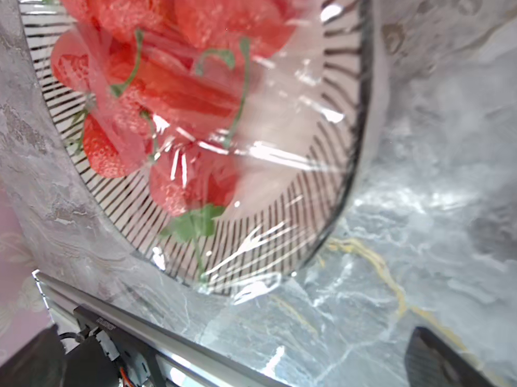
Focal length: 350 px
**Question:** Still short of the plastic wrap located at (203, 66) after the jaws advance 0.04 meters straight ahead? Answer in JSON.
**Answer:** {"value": true}

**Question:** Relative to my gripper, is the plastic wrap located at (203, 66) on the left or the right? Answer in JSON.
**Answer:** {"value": "left"}

